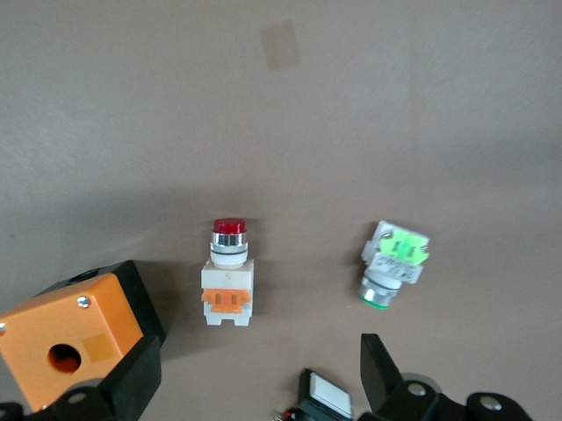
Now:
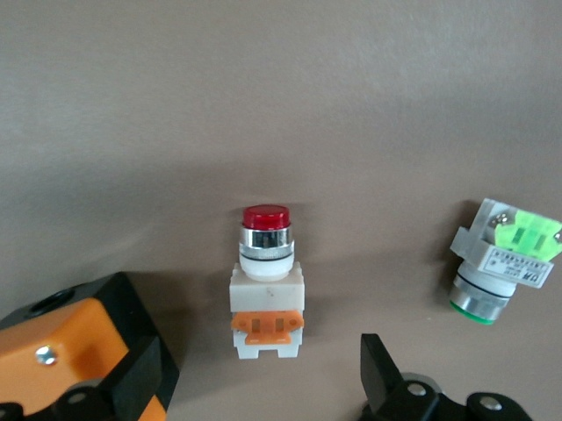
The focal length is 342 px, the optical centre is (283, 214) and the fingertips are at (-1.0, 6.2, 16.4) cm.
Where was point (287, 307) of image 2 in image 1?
[239, 287]
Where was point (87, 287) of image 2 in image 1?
[107, 268]
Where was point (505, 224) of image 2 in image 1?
[387, 238]
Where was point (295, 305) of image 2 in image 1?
[245, 286]
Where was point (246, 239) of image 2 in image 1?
[214, 240]
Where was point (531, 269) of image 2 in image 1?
[407, 270]
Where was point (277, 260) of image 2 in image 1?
[235, 254]
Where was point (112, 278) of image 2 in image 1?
[124, 263]
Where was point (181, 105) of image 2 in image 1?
[177, 150]
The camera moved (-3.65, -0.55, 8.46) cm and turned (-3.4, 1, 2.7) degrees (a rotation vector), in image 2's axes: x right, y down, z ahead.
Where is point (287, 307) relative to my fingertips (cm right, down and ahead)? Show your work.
Same point in image 1: (239, 287)
Lens distortion: small
Corrected for the turn = (239, 287) rotated by (3.4, -1, -2.7) degrees = (236, 268)
Shift in x = 236 - 287 = -51 px
Pixels from centre = 236 - 283 = -47 px
Depth = (focal length * move right - pixels from centre * move ahead) / shift = (342 * (-3.65) - (-47) * 8.46) / (-51) = (-1248.3 - (-397.62)) / (-51) = -850.68 / (-51) = 16.7 cm
Right of the camera = (x - centre x) * depth / focal length = (287 - 283) * 16.7 / 342 = 0.2 cm
Down from the camera = (y - centre y) * depth / focal length = (307 - 214) * 16.7 / 342 = 4.5 cm
From the fingertips = (right, down, depth) - fingertips = (0.2, 4.5, 16.7) - (-1.0, 6.2, 16.4) = (1.2, -1.7, 0.3) cm
Between the fingers? maybe
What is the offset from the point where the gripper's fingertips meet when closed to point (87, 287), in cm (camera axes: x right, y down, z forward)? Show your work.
Same point in image 1: (107, 268)
Lens distortion: small
Corrected for the turn = (107, 268) rotated by (3.4, -1, -2.7) degrees = (103, 256)
Shift in y = 256 - 287 = -31 px
Pixels from centre = 256 - 214 = 42 px
Depth = (focal length * move down - pixels from centre * move ahead) / shift = (342 * (-0.55) - 42 * 8.46) / (-31) = (-188.1 - 355.32) / (-31) = -543.42 / (-31) = 17.5 cm
Right of the camera ~ -10.2 cm
Down from the camera ~ 3.8 cm
From the fingertips = (right, down, depth) - fingertips = (-10.2, 3.8, 17.5) - (-1.0, 6.2, 16.4) = (-9.2, -2.4, 1.1) cm
Between the fingers? no
